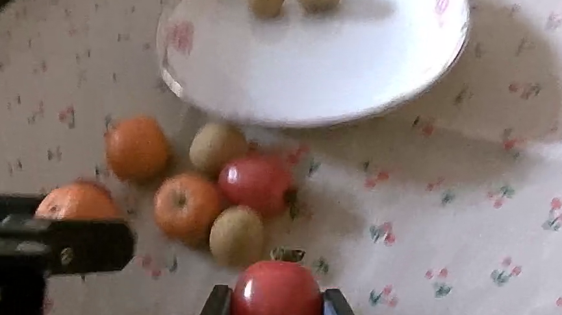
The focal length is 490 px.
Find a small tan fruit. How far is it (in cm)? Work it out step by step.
Pixel: (235, 238)
Endpoints: (236, 206), (236, 267)
Apparent span = 267 − 206 = 61 px
Actual span ≈ 2.7 cm
Depth = focal length × actual span / apparent span = 490 × 2.7 / 61 = 21.7 cm
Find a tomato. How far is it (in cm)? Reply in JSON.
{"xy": [275, 305], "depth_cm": 13.2}
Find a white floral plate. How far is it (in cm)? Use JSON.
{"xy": [296, 69], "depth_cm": 28.1}
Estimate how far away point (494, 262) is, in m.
0.20
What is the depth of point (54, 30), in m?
0.36
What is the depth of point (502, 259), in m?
0.20
